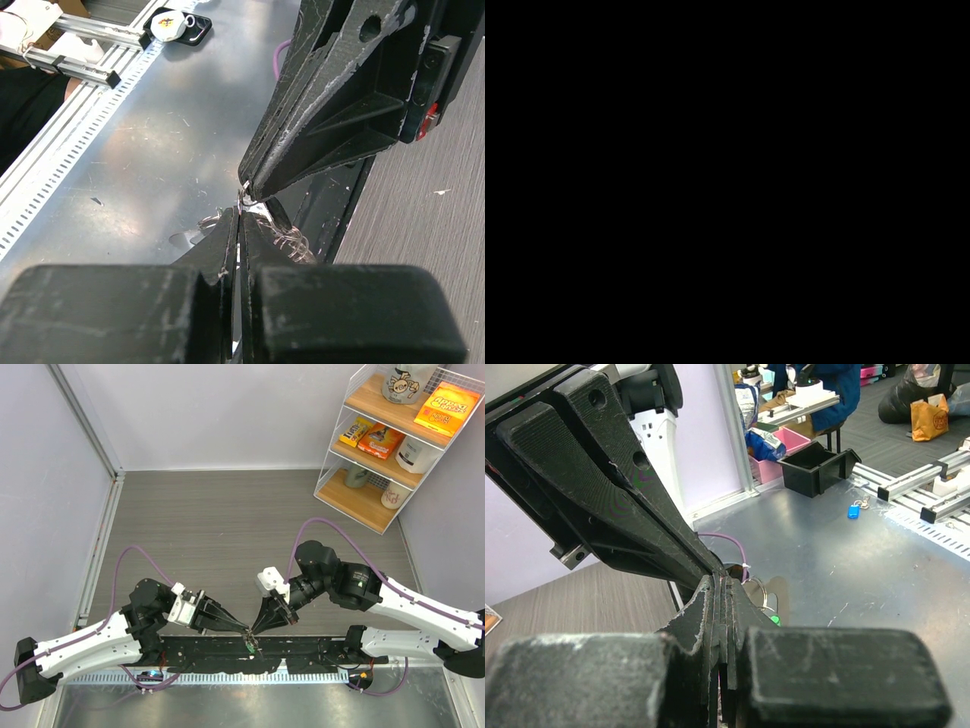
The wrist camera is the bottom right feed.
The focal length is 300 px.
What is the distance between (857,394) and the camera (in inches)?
51.62

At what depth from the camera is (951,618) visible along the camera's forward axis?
1.367 feet

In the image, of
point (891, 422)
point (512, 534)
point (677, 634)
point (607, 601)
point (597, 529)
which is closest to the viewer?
point (677, 634)

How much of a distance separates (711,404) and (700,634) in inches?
28.71

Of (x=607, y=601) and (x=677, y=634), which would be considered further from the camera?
(x=607, y=601)

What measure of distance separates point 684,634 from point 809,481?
0.69 metres

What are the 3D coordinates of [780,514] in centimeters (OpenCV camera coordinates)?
(12.5, -8.0, 71.7)

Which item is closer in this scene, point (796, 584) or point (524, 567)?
point (796, 584)

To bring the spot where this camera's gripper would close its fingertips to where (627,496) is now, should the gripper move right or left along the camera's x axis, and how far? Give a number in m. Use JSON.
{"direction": "left", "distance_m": 0.046}

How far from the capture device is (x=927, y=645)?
1.301ft

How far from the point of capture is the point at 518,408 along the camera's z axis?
11.9cm

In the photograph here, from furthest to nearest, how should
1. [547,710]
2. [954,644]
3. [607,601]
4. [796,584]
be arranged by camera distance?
[607,601] → [796,584] → [954,644] → [547,710]

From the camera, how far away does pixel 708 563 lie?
162mm

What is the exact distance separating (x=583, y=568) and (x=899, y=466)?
241.6 centimetres

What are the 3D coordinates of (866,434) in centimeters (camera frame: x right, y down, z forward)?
(136.1, -110.9, 290.4)

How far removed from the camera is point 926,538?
1.800 feet

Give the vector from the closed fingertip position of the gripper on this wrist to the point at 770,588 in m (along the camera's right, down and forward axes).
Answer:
(0.080, 0.057, 0.394)

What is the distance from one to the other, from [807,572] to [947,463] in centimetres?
42.4

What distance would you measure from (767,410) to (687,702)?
1425mm

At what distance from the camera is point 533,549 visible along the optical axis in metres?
0.71

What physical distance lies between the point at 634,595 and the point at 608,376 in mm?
522

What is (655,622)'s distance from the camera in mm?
546

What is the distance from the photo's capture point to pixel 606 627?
563 millimetres

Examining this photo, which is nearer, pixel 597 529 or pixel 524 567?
pixel 597 529

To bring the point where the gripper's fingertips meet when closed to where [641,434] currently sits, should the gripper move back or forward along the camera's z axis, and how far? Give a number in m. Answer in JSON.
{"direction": "forward", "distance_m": 0.302}

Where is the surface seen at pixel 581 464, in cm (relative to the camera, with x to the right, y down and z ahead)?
(-6.5, -3.7, 13.1)

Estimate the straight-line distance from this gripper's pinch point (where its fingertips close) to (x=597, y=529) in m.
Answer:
0.08
